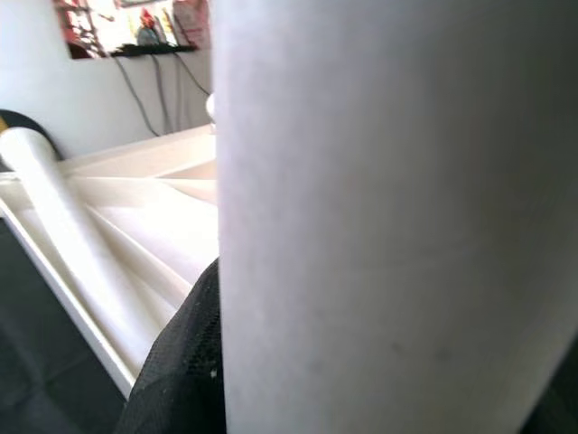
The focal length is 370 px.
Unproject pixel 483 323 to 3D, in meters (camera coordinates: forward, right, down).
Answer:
(0.058, 0.031, 0.018)

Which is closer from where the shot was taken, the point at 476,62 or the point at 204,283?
the point at 476,62

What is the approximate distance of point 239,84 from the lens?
2.31 inches

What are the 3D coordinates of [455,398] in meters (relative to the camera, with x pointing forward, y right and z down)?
(0.064, 0.029, 0.032)

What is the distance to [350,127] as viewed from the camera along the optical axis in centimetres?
5.1

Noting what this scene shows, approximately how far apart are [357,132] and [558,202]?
0.031 m

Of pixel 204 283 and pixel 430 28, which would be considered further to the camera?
pixel 204 283

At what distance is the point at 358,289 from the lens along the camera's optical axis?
2.21 inches

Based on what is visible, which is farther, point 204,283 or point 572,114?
point 204,283

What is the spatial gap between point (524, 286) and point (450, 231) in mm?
16

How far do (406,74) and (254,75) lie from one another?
2.2 cm

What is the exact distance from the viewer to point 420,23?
1.85 inches

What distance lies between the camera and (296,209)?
56 mm

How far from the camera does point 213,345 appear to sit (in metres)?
0.065

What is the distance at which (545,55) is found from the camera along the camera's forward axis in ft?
0.150

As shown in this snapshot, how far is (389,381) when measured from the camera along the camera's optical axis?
0.200 feet

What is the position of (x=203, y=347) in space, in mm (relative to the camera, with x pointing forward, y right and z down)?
(64, -15, 24)

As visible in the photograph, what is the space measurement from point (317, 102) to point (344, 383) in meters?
0.045

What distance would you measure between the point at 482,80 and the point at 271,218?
3.5 centimetres

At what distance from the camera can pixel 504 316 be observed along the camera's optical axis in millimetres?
58
